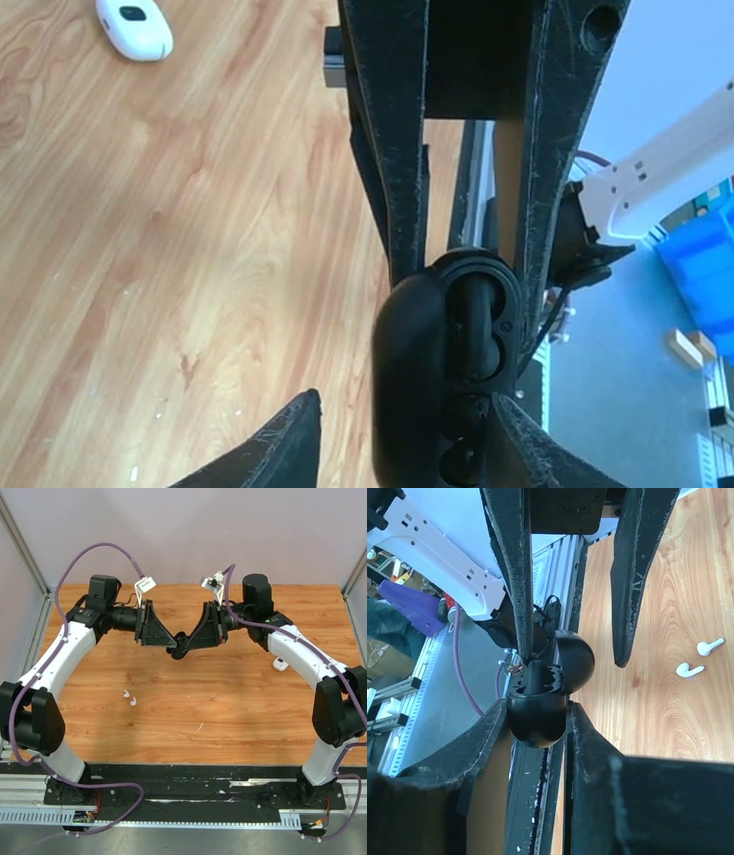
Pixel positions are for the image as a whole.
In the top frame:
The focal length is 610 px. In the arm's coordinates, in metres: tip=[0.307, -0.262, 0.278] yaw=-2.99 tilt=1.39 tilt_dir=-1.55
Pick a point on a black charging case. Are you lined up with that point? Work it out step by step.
Black charging case: pixel (434, 397)
Spot straight below the gripper: (402, 404)
Offset right in the image: about -0.002 m
Offset up in the image: about -0.003 m
Image right, in the arm's axes = (cos(yaw), sin(yaw)) = (cos(-2.99), sin(-2.99)) = (-0.989, -0.151)
Image up, in the arm's axes = (-sin(yaw), cos(yaw)) = (0.151, -0.989)
Move = offset right * image right + offset up * image up = -0.002 * (-0.989, -0.151) + (-0.003) * (0.151, -0.989) = (0.002, 0.003) m
Target = tip + move = (0.307, -0.262) + (0.002, 0.003) = (0.309, -0.259) m
Distance to move = sqrt(0.002^2 + 0.003^2) = 0.004 m
Lined up (within 0.02 m)? 0.004 < 0.02, so yes
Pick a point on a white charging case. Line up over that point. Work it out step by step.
White charging case: pixel (134, 21)
Spot straight below the gripper: (402, 404)
Offset right in the image: about -0.067 m
Offset up in the image: about 0.344 m
Image right, in the arm's axes = (cos(yaw), sin(yaw)) = (cos(-2.99), sin(-2.99)) = (-0.989, -0.151)
Image up, in the arm's axes = (-sin(yaw), cos(yaw)) = (0.151, -0.989)
Move = offset right * image right + offset up * image up = -0.067 * (-0.989, -0.151) + 0.344 * (0.151, -0.989) = (0.118, -0.330) m
Target = tip + move = (0.307, -0.262) + (0.118, -0.330) = (0.425, -0.592) m
Distance to move = sqrt(0.118^2 + (-0.330)^2) = 0.350 m
Lined up already (within 0.02 m)? 0.350 >= 0.02, so no
